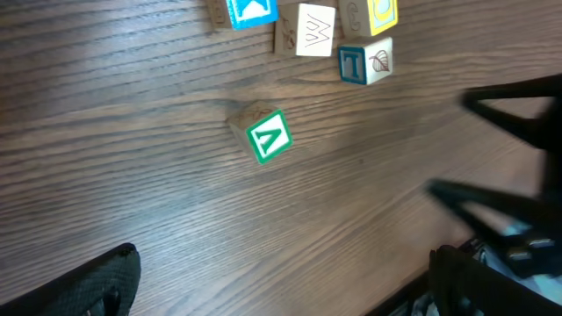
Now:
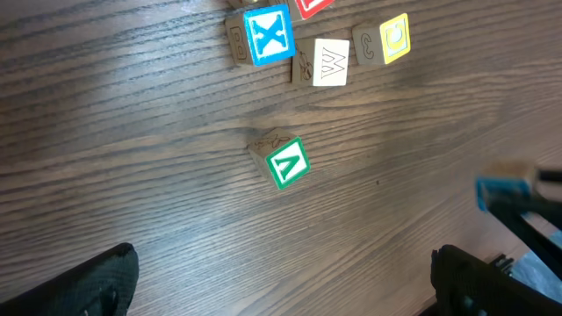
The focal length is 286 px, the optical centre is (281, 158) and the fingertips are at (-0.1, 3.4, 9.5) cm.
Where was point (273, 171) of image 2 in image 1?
[253, 144]
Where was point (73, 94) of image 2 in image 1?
[29, 53]
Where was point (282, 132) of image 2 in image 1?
[263, 104]
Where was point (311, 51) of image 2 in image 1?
[294, 17]
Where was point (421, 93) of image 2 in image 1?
[408, 71]
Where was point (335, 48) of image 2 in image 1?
[319, 15]
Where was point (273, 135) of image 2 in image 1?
[254, 108]
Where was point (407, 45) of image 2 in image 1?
[395, 17]
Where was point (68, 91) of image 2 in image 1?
[24, 50]
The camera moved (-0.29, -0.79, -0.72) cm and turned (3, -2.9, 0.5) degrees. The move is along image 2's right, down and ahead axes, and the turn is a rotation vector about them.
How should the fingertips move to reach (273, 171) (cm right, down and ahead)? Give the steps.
Match in image 1: (253, 144)
Lens distortion: small
Without the rotation = (253, 144) rotated by (-3, 2.9, -0.5) degrees = (268, 159)
Shift in y = 159 − 171 = -12 px
Pixels from centre = 159 − 158 = 1 px
Depth = (focal length × move down − pixels from centre × move ahead) / shift = (286 × (-0.79) − 1 × (-0.72)) / (-12) = (-225.94 − (-0.72)) / (-12) = -225.22 / (-12) = 18.8 cm
Right of the camera = (x − centre x) × depth / focal length = (273 − 281) × 18.8 / 286 = -0.5 cm
Down from the camera = (y − centre y) × depth / focal length = (171 − 158) × 18.8 / 286 = 0.9 cm
Offset = (right, down, depth) − fingertips = (-0.5, 0.9, 18.8) − (-0.1, 3.4, 9.5) = (-0.4, -2.5, 9.3) cm
Between the fingers? no
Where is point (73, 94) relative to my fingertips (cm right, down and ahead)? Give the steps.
Match in image 1: (29, 53)
Lens distortion: small
Without the rotation = (29, 53) rotated by (-3, 2.9, -0.5) degrees = (57, 76)
Shift in y = 76 − 94 = -18 px
Pixels from centre = 76 − 158 = -82 px
Depth = (focal length × move down − pixels from centre × move ahead) / shift = (286 × (-0.79) − (-82) × (-0.72)) / (-18) = (-225.94 − 59.04) / (-18) = -284.98 / (-18) = 15.8 cm
Right of the camera ≈ -11.7 cm
Down from the camera ≈ -3.6 cm
Offset = (right, down, depth) − fingertips = (-11.7, -3.6, 15.8) − (-0.1, 3.4, 9.5) = (-11.6, -7.0, 6.3) cm
Between the fingers? no
